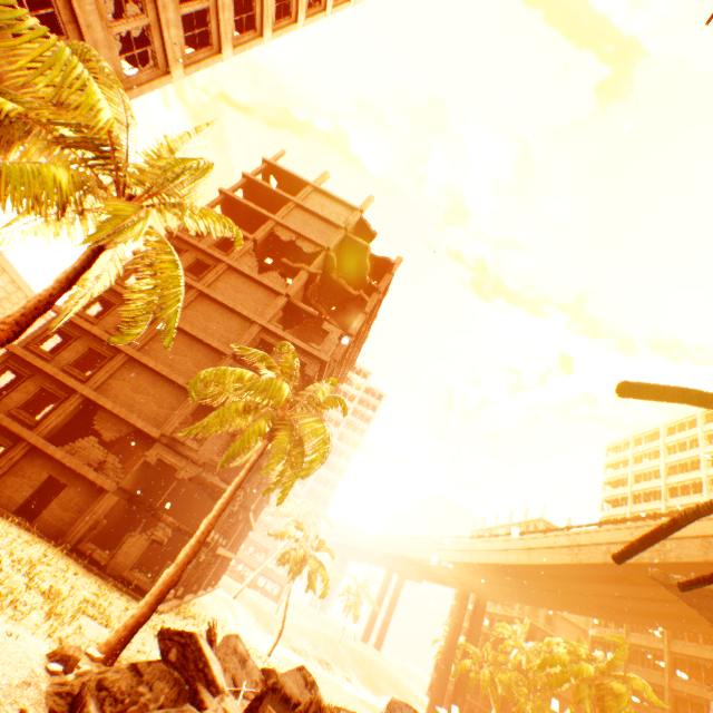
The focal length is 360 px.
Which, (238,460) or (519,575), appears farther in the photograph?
(519,575)

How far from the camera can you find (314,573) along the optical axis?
25.7 m

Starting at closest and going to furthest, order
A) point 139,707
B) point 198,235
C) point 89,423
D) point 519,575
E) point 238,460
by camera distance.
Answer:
point 139,707 → point 238,460 → point 89,423 → point 198,235 → point 519,575

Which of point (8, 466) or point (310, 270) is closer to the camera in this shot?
point (8, 466)

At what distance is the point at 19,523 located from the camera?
16172 millimetres

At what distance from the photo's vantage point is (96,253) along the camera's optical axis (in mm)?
8250

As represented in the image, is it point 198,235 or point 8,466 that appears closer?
point 8,466

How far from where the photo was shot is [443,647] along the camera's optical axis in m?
47.8

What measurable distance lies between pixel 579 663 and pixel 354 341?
31039 millimetres

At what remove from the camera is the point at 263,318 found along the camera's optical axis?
80.8 ft

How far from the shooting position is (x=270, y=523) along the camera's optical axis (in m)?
55.9

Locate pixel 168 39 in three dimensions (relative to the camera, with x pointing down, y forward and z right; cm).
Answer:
(-1129, 1270, -669)

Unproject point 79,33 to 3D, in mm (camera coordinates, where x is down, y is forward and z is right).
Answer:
(-9393, 10383, -8063)

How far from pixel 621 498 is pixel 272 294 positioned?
5723 cm

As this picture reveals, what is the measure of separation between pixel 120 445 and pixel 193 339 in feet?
33.5

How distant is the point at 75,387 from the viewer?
64.3ft

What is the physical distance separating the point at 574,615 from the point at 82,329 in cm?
7358

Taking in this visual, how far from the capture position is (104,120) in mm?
6922

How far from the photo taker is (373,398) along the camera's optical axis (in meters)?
76.7

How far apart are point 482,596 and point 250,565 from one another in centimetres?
3437

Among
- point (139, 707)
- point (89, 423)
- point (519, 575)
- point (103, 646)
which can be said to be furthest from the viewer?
point (519, 575)

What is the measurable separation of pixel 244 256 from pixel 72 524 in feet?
63.7

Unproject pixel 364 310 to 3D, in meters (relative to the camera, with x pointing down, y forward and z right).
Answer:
(-4.27, 32.91, 0.77)
